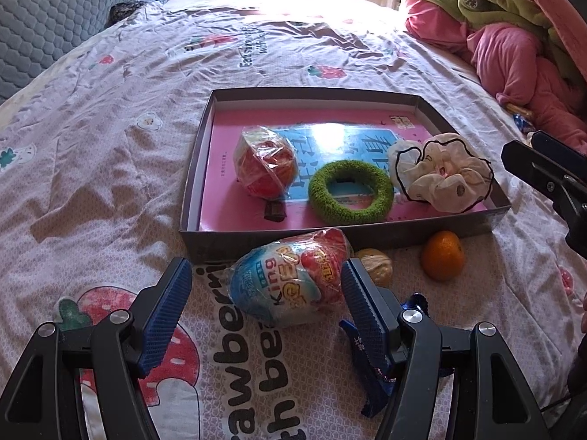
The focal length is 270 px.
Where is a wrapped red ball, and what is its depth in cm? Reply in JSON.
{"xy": [265, 162], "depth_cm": 19.6}
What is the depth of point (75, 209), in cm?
21.6
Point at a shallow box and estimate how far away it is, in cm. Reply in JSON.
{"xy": [203, 140], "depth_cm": 27.1}
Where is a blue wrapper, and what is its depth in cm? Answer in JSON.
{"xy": [374, 382], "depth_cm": 12.2}
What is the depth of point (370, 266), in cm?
16.5
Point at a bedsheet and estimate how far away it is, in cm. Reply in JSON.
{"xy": [66, 171], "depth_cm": 24.5}
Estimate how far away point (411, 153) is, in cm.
22.0
